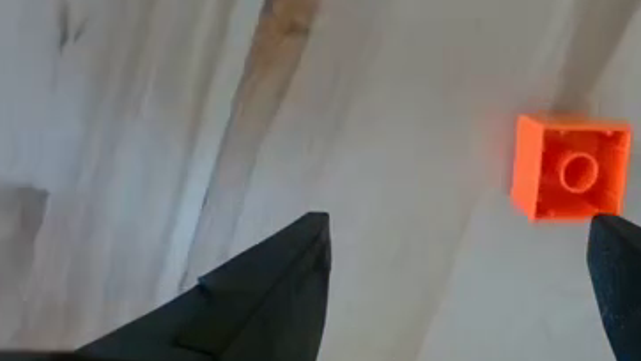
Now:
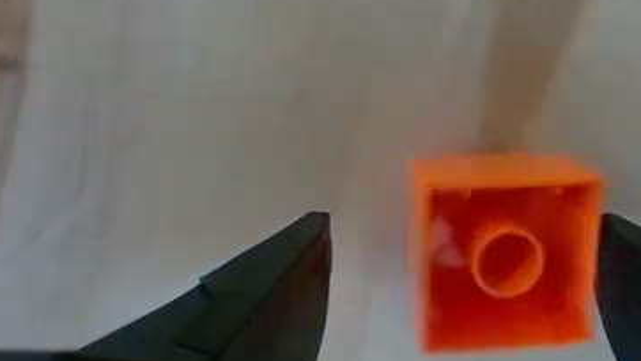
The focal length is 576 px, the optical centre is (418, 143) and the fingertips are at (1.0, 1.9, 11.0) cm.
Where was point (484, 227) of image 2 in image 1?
[565, 152]
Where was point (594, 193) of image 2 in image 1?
[625, 137]
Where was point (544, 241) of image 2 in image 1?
[598, 161]
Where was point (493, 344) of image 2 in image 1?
[571, 215]
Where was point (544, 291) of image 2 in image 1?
[596, 191]
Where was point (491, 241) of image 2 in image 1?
[570, 160]
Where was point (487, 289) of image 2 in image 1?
[567, 187]
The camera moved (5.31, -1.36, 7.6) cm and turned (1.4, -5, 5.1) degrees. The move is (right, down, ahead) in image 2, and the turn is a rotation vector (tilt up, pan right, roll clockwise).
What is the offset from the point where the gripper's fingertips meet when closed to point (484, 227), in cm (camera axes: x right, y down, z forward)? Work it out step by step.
In image 1: (565, 152)
Lens distortion: small
Without the rotation = (565, 152) rotated by (-1.4, 5, -5.1) degrees = (621, 151)
Shift in x = 621 - 484 = 137 px
Pixels from centre = 621 - 418 = 203 px
Depth = (focal length * move right - pixels from centre * move ahead) / shift = (576 * 5.31 - 203 * 7.6) / 137 = (3058.56 - 1542.8) / 137 = 1515.76 / 137 = 11.1 cm
Right of the camera = (x - centre x) * depth / focal length = (484 - 418) * 11.1 / 576 = 1.3 cm
Down from the camera = (y - centre y) * depth / focal length = (227 - 143) * 11.1 / 576 = 1.6 cm
From the fingertips = (right, down, depth) - fingertips = (1.3, 1.6, 11.1) - (1.0, 1.9, 11.0) = (0.3, -0.3, 0.1) cm
Between the fingers? yes
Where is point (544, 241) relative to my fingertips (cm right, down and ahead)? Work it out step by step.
In image 1: (598, 161)
Lens distortion: small
Without the rotation = (598, 161) rotated by (-1.4, 5, -5.1) degrees = (657, 157)
Shift in x = 657 - 544 = 113 px
Pixels from centre = 657 - 418 = 239 px
Depth = (focal length * move right - pixels from centre * move ahead) / shift = (576 * 5.31 - 239 * 7.6) / 113 = (3058.56 - 1816.4) / 113 = 1242.16 / 113 = 11.0 cm
Right of the camera = (x - centre x) * depth / focal length = (544 - 418) * 11.0 / 576 = 2.4 cm
Down from the camera = (y - centre y) * depth / focal length = (241 - 143) * 11.0 / 576 = 1.9 cm
From the fingertips = (right, down, depth) - fingertips = (2.4, 1.9, 11.0) - (1.0, 1.9, 11.0) = (1.4, 0.0, 0.0) cm
Between the fingers? yes
